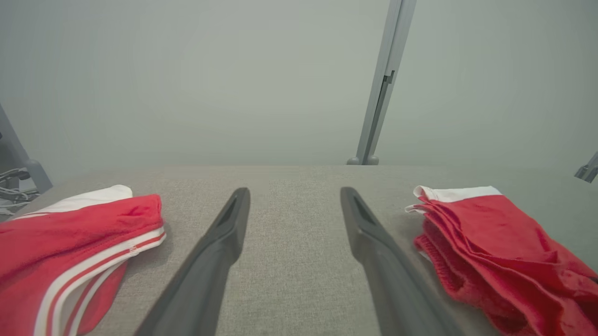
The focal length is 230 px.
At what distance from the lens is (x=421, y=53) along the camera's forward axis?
1.990 feet

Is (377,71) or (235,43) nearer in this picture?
(235,43)

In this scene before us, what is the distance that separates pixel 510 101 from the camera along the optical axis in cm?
70.4

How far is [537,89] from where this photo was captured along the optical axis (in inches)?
27.10

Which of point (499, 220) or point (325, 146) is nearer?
point (499, 220)

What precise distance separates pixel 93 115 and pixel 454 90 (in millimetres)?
1009

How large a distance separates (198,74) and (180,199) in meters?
0.395

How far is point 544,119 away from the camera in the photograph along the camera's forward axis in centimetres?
74.8

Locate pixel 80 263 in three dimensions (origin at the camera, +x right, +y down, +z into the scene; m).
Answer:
(-0.166, 0.065, 0.166)

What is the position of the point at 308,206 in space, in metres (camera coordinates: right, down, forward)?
(0.013, 0.037, 0.304)

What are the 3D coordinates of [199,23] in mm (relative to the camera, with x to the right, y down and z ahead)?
(-225, -353, 506)

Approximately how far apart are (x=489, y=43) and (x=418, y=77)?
20.9cm

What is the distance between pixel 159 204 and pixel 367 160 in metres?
0.663

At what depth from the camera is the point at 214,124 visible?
0.631 m

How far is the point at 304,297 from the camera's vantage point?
196 millimetres

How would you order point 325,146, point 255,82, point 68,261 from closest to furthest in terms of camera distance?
point 68,261 → point 255,82 → point 325,146

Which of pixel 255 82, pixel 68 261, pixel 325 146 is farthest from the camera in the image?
pixel 325 146

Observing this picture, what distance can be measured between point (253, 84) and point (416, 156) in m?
0.582

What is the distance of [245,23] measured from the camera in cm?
51.9

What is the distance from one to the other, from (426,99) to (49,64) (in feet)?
3.237

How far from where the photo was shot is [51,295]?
0.144 m

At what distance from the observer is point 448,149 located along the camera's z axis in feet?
2.558

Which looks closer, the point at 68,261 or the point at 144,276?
the point at 68,261
